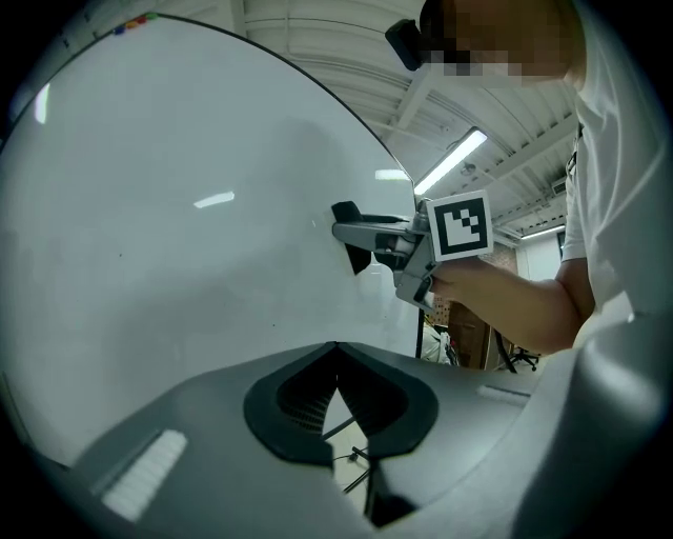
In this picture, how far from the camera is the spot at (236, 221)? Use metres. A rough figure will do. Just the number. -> 0.19
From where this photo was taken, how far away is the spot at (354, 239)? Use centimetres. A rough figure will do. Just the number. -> 21
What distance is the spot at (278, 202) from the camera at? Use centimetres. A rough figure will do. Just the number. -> 24
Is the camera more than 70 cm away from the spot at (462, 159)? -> Yes
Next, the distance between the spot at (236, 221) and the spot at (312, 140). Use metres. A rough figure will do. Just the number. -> 0.26
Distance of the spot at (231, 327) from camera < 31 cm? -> Yes
